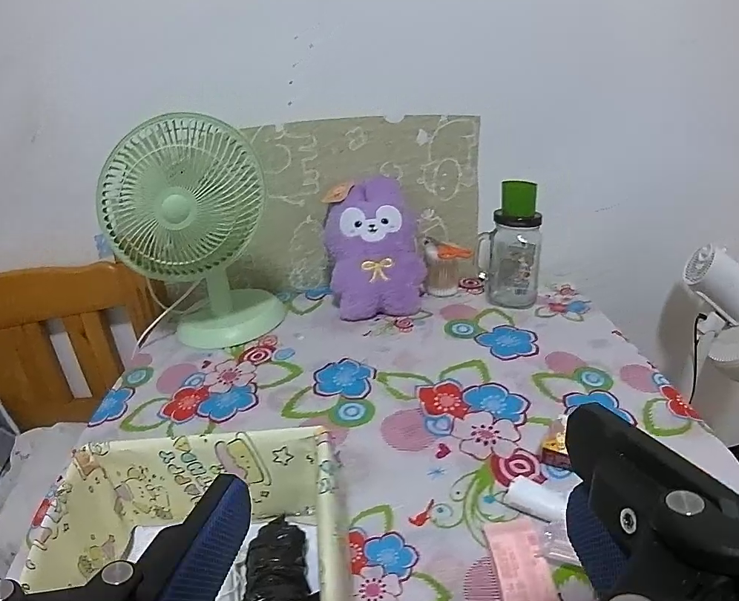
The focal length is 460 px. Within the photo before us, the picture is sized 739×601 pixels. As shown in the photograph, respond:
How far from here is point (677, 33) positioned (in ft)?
2.05

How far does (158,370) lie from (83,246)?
35.0 centimetres

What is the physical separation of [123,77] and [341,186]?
435 mm

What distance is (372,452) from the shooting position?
0.41 m

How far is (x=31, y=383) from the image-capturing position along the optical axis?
0.80 metres

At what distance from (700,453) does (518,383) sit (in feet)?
0.73

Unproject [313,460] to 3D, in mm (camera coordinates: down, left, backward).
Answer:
(111, 40, -304)

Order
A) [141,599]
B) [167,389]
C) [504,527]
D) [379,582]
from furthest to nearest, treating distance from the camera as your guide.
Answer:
[167,389] → [504,527] → [379,582] → [141,599]

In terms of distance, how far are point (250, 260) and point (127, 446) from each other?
0.52 meters

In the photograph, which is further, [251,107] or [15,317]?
[15,317]

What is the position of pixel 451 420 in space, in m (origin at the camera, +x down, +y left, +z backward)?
(0.120, -0.082, -0.444)

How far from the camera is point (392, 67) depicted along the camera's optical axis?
2.187ft

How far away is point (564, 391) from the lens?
1.551 feet

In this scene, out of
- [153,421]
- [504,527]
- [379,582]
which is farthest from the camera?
[153,421]

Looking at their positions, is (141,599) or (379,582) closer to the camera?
(141,599)

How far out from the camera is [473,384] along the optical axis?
0.50 meters

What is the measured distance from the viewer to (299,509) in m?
0.32

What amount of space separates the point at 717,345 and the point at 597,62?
584 millimetres

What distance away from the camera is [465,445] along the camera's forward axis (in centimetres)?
40.8

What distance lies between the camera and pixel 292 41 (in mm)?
638

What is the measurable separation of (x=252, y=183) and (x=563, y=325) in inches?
18.23

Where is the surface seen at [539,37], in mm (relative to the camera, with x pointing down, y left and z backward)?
(-457, -274, -646)

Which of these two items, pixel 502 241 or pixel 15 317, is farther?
pixel 15 317
